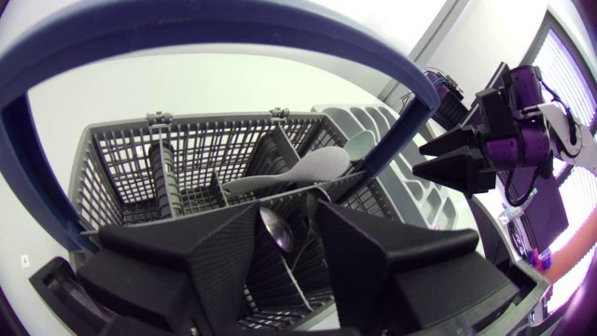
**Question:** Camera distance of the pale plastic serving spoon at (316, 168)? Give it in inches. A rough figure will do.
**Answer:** It's 6 in away.

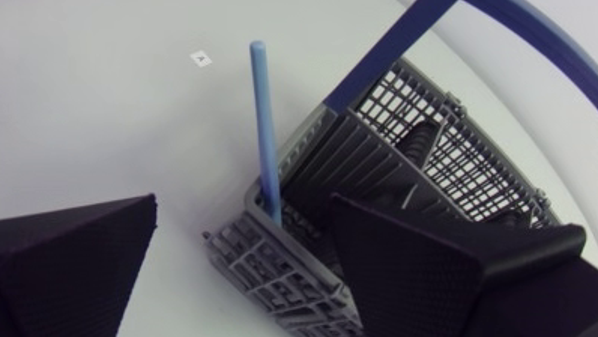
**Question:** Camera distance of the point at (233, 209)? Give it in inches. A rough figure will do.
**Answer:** It's 10 in away.

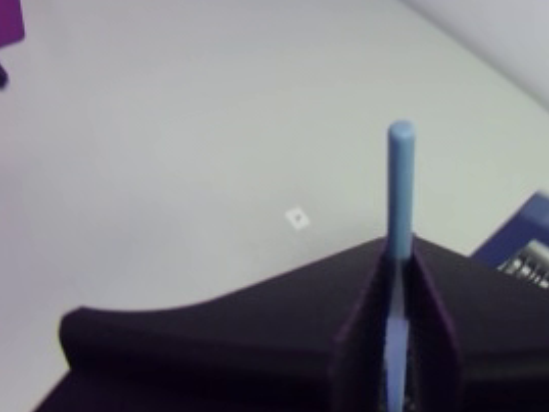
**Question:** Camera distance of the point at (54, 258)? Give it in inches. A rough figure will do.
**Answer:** It's 13 in away.

